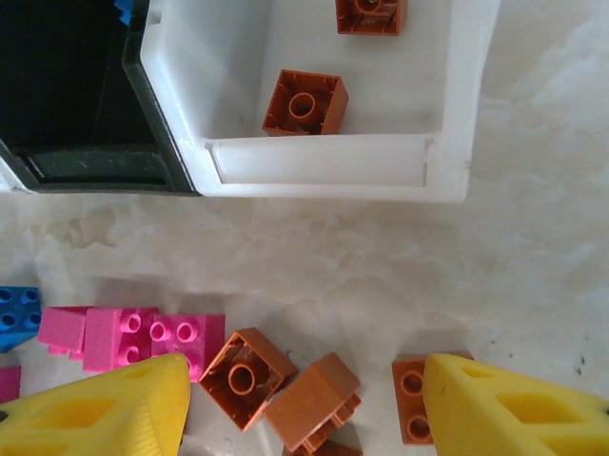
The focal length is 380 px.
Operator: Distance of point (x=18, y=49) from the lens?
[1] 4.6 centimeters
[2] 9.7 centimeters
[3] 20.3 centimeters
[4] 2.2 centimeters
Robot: 3
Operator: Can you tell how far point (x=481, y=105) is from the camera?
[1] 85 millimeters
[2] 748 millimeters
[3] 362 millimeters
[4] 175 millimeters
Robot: 4
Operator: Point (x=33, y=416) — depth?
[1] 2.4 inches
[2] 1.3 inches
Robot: 1
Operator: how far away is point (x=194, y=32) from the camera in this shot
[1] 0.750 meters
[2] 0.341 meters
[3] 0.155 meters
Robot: 3
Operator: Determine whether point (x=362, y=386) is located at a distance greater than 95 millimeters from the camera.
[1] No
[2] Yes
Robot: 2
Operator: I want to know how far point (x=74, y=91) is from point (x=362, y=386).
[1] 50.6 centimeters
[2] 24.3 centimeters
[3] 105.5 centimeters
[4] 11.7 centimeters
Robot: 2
